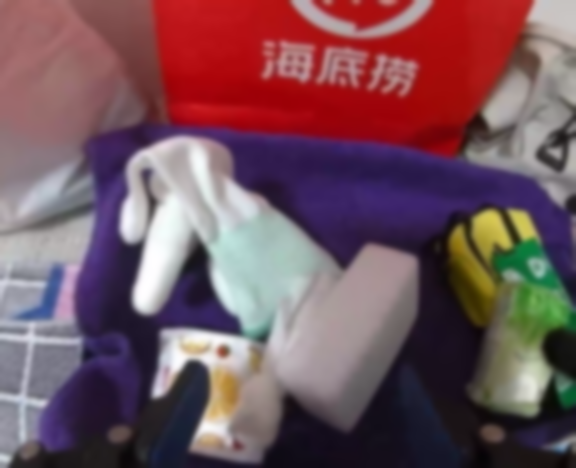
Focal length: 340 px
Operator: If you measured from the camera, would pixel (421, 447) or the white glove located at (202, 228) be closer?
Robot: pixel (421, 447)
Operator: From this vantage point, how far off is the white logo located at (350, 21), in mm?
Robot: 161 millimeters
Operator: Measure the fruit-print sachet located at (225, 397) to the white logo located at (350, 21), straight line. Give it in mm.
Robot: 213 millimeters
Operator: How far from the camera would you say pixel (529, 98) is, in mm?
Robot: 211 millimeters
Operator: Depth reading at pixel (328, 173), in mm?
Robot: 233 millimeters
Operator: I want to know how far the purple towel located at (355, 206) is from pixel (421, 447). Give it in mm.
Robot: 175 millimeters
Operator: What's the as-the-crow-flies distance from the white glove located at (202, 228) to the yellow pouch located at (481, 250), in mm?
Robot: 180 millimeters
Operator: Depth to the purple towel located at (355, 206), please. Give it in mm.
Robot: 233 millimeters
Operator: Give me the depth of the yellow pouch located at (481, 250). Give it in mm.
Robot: 204 millimeters
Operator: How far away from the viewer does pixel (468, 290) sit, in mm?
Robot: 187 millimeters
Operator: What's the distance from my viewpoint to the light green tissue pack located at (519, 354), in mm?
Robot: 146 millimeters
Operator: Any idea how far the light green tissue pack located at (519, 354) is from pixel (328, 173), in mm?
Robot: 171 millimeters
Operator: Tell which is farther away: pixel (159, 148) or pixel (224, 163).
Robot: pixel (224, 163)
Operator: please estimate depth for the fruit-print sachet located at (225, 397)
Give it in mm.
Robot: 151 millimeters
